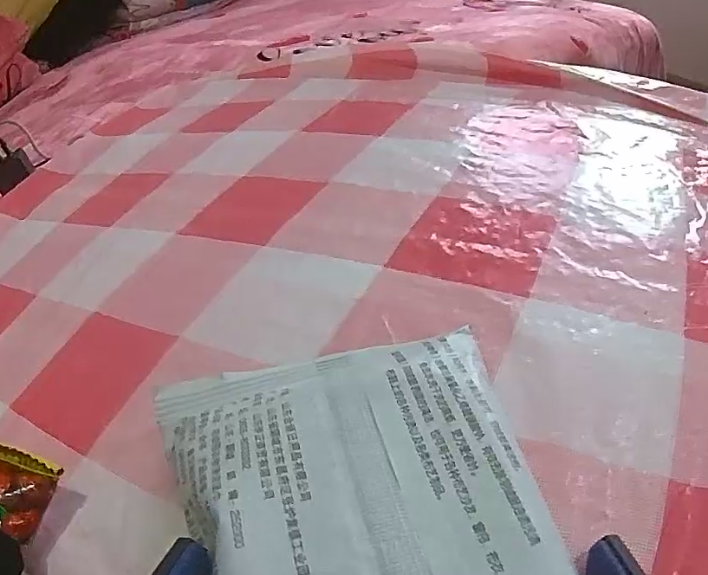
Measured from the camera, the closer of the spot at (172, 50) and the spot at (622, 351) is the spot at (622, 351).
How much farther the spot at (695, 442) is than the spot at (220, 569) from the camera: 3 cm.
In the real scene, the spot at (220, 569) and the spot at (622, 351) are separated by 13 cm, point to point.
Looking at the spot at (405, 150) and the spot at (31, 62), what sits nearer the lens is the spot at (405, 150).
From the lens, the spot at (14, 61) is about 142 cm away.
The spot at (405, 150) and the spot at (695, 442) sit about 21 cm from each other.
